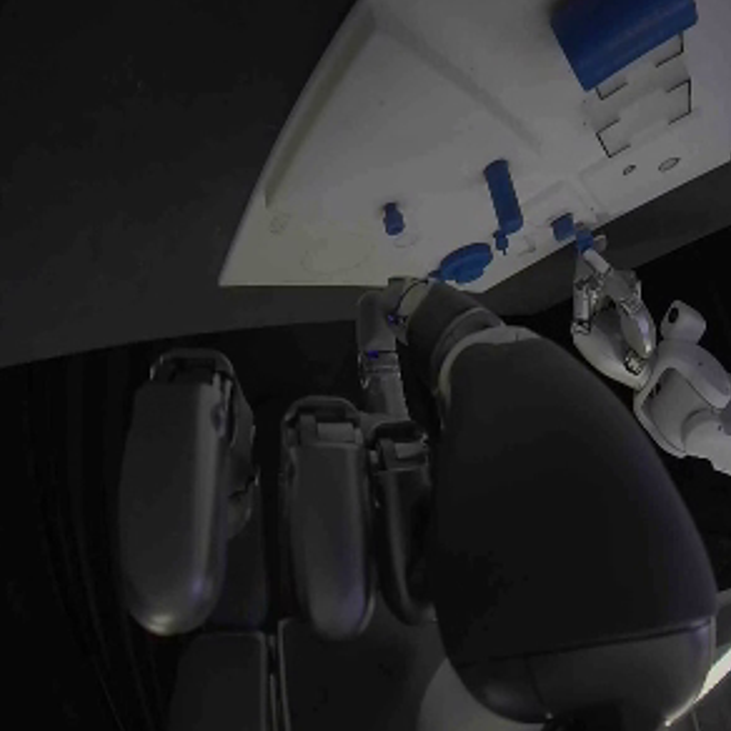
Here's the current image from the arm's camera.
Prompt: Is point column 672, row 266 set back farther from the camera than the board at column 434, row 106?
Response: Yes

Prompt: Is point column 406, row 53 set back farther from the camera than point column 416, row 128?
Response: No

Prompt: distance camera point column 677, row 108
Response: 12.7 cm

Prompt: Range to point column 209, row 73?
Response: 12.6 cm

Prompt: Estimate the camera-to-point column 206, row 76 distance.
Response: 12.7 cm

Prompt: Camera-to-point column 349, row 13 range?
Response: 11.5 cm

